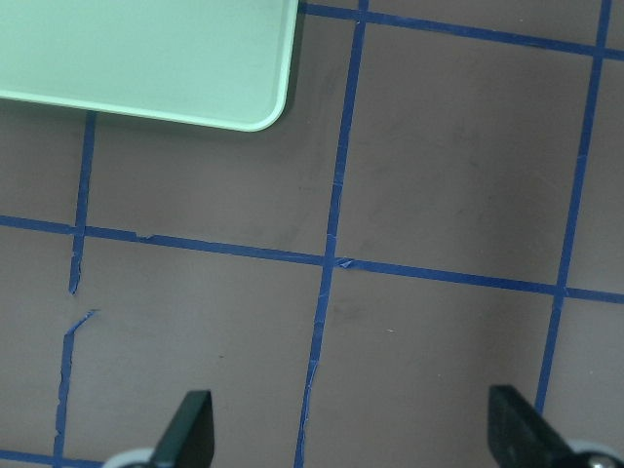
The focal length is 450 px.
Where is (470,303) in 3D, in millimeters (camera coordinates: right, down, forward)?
(161, 70, 465)

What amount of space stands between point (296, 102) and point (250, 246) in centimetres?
14.8

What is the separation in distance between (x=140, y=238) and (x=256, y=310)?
13.6 centimetres

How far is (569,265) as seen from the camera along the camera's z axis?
0.464m

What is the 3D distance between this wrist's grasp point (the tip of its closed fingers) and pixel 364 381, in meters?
0.327

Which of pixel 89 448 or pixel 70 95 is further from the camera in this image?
pixel 89 448

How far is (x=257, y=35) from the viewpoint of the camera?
430 mm

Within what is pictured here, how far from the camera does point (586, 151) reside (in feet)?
1.480

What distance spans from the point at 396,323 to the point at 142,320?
0.258 metres

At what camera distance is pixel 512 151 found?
44.9 cm

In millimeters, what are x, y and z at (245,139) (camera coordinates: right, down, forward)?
(-66, -93, 441)

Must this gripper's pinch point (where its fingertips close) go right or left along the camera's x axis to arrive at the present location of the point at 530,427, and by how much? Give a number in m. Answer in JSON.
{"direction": "right", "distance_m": 0.045}

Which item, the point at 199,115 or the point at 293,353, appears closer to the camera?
the point at 199,115

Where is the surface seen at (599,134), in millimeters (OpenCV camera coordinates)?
(285, -101, 449)

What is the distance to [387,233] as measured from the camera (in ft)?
1.493

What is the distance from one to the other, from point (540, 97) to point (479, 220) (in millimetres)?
135

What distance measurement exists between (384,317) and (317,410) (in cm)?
12.1

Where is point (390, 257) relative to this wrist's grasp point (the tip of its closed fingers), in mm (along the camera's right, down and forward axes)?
(66, -35, 297)

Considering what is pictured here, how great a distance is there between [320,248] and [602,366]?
324 mm

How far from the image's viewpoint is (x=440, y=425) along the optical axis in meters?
0.479

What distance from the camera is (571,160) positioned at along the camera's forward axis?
0.452m

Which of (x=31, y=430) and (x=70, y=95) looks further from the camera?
(x=31, y=430)

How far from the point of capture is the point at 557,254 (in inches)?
18.20

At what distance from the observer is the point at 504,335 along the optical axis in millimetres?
470

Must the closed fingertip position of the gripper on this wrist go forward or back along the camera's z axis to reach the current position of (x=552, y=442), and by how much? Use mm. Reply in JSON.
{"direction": "back", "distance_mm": 49}
